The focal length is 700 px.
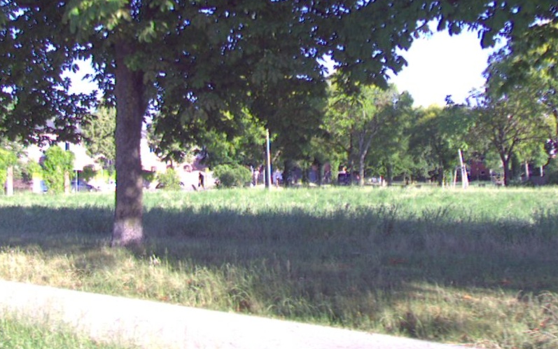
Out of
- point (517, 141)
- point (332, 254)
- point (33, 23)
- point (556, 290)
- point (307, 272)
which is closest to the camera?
point (556, 290)

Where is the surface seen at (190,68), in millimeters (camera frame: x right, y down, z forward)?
(-1691, -1968, 13192)

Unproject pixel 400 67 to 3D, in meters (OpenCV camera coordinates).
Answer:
(1.56, -1.35, 9.24)

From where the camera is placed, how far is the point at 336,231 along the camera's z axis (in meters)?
14.0

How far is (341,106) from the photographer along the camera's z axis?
49.7ft

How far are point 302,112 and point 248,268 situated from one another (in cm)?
304

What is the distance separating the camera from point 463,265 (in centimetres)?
888

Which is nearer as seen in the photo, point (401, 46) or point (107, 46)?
point (401, 46)

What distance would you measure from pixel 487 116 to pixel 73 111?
36.6 meters

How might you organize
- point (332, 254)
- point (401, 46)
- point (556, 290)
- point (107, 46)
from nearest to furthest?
point (556, 290) < point (401, 46) < point (332, 254) < point (107, 46)

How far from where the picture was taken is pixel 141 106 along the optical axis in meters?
12.2

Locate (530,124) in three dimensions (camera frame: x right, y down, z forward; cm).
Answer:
(1473, -288, 4238)

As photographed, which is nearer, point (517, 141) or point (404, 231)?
point (404, 231)

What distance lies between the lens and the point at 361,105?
14873 millimetres

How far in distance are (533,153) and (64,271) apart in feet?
143

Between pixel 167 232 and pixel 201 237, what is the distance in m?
1.11

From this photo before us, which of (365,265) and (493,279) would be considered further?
(365,265)

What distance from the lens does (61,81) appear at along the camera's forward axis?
1250 centimetres

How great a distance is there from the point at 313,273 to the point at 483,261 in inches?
87.9

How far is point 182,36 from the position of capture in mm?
12447

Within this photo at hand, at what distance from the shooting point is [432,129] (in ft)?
167

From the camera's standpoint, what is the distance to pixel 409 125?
176 ft

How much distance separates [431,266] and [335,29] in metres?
4.56
